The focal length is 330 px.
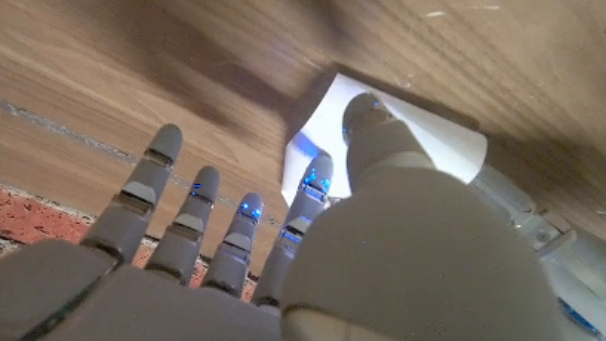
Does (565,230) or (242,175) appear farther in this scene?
(242,175)

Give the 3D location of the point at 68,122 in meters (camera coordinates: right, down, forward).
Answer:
(-0.190, -0.037, 0.243)

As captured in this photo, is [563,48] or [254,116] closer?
[563,48]

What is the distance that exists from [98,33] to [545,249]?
237 millimetres

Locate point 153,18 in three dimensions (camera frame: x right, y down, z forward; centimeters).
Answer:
(-7.2, -6.7, 15.5)

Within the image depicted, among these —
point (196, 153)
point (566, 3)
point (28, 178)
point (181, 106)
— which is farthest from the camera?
point (28, 178)

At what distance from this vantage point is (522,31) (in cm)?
14.8

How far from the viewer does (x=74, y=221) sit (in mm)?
448

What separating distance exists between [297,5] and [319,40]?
0.75 inches

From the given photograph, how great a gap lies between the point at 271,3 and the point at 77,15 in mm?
100

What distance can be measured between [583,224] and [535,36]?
0.184 meters

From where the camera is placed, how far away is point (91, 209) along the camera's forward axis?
0.434 m

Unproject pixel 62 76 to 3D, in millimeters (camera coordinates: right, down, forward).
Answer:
(-155, -57, 196)

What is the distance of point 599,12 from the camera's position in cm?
14.0

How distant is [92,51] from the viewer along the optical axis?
0.176m

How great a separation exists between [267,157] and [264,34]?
0.103m

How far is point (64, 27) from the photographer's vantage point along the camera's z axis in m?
0.164

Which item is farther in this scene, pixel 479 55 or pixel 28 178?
pixel 28 178

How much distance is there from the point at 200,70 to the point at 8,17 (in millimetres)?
107

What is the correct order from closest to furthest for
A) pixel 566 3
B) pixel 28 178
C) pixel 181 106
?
1. pixel 566 3
2. pixel 181 106
3. pixel 28 178

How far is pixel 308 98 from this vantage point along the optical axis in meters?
0.190

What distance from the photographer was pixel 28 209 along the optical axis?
41.5 cm

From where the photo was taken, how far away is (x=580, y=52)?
0.506 ft
